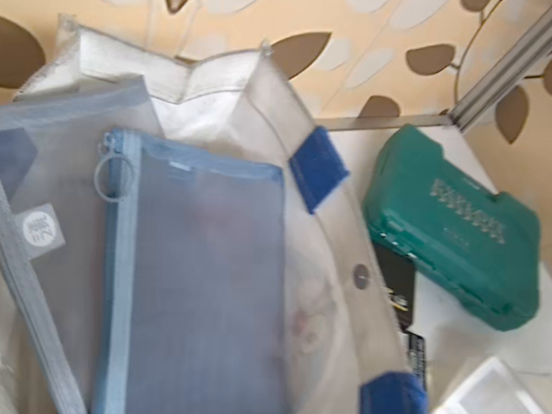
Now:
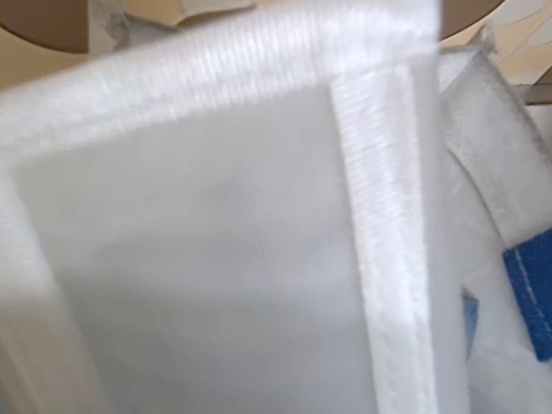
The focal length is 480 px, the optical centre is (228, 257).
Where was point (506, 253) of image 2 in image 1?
[289, 160]
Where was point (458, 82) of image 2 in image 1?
[254, 71]
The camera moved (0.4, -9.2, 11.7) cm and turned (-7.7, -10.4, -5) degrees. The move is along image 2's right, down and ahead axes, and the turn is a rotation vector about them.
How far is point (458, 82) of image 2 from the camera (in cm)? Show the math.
Match in image 1: (254, 71)
Lens distortion: small, but non-square pixels can throw off triangulation
Estimated depth ≈ 16.9 cm
